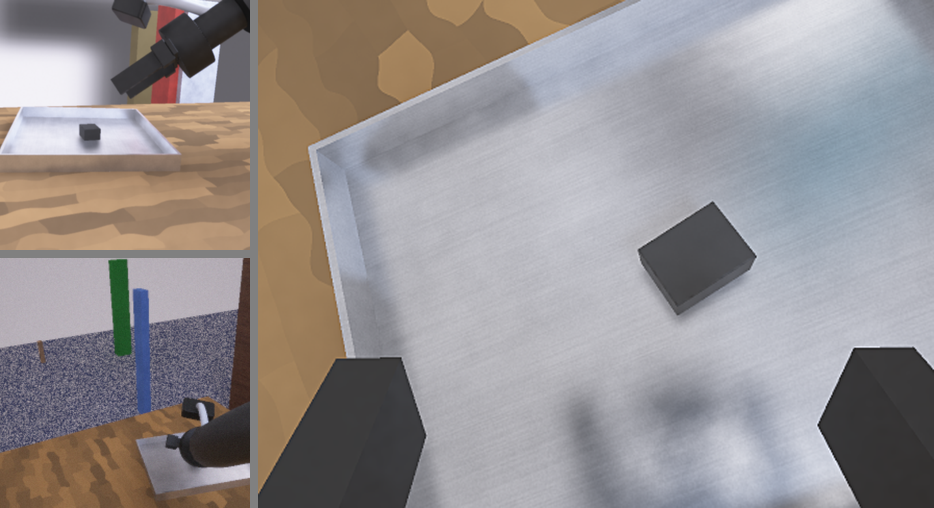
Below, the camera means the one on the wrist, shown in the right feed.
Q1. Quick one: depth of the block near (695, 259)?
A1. The camera is 15 cm from the block near (695, 259).

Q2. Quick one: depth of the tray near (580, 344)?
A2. The camera is 17 cm from the tray near (580, 344).

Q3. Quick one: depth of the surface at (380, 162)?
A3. The camera is 21 cm from the surface at (380, 162).

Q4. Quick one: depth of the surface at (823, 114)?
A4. The camera is 18 cm from the surface at (823, 114).

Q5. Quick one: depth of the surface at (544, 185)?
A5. The camera is 19 cm from the surface at (544, 185).

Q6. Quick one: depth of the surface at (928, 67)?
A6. The camera is 18 cm from the surface at (928, 67).

